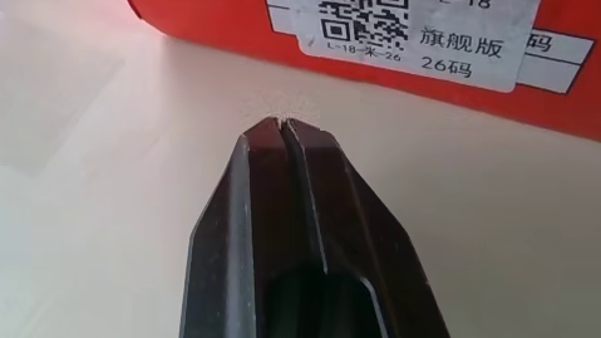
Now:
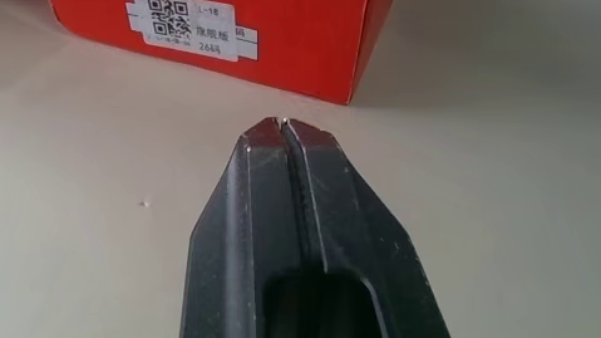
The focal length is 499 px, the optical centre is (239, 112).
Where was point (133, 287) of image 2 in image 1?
out of view
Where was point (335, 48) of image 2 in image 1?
out of view
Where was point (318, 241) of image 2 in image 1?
on the gripper
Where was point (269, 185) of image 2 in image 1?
on the gripper
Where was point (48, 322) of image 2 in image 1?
out of view
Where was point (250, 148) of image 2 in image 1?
on the gripper
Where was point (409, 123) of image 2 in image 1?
out of view
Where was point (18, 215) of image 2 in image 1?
out of view
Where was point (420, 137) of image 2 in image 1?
out of view
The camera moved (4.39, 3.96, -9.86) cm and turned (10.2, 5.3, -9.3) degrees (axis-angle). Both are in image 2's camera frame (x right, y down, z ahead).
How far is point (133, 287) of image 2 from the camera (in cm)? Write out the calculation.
In image 1: out of view, so can't triangulate
Depth ≈ 14.7 cm
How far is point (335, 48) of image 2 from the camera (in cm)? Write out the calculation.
In image 1: out of view, so can't triangulate
Depth ≈ 18.6 cm
